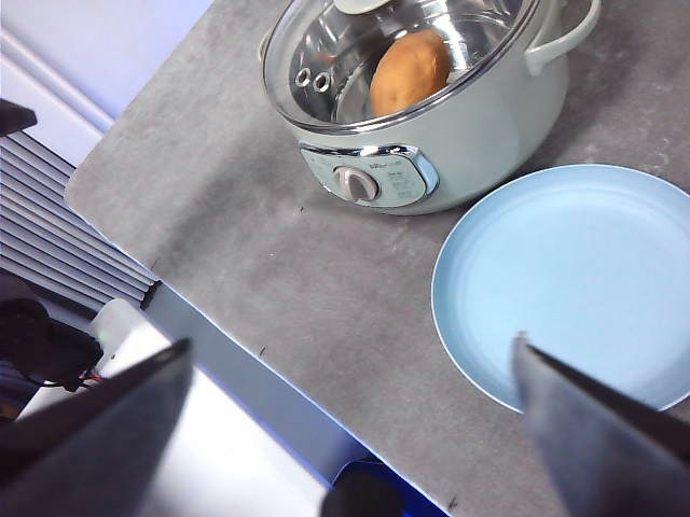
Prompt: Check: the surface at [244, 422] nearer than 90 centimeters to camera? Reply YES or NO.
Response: YES

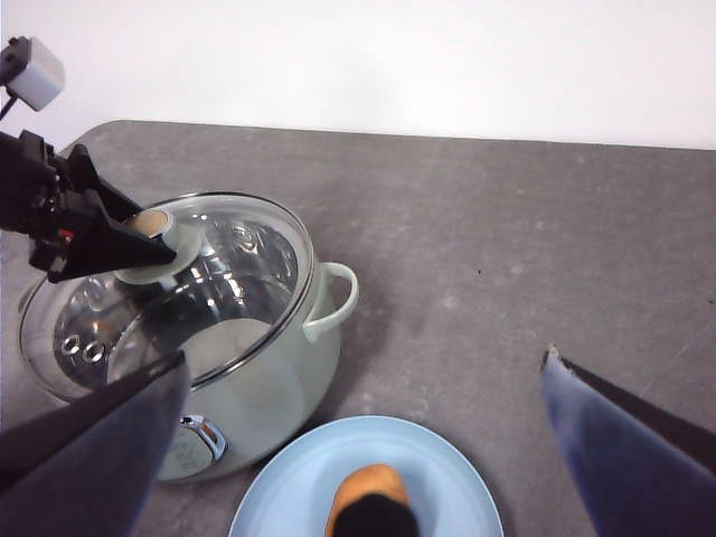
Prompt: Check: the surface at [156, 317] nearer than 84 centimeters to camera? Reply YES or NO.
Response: YES

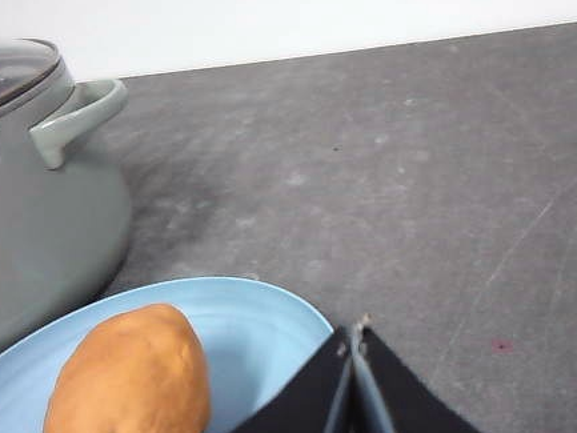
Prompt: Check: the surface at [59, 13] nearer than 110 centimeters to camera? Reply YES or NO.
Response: YES

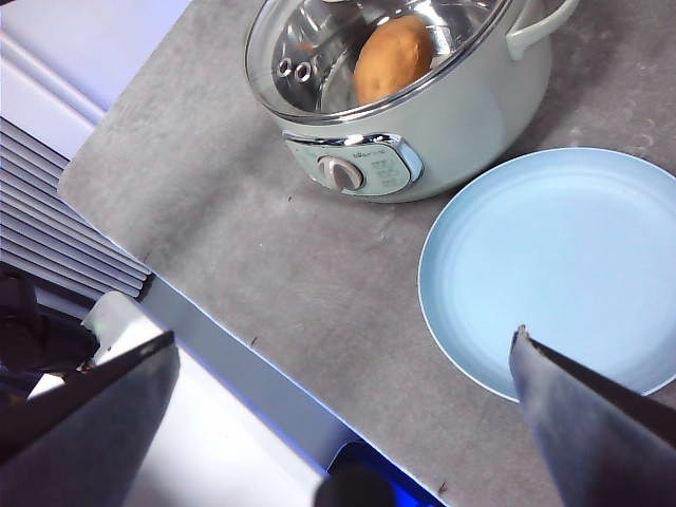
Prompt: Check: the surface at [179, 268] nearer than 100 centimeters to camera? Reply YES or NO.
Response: YES

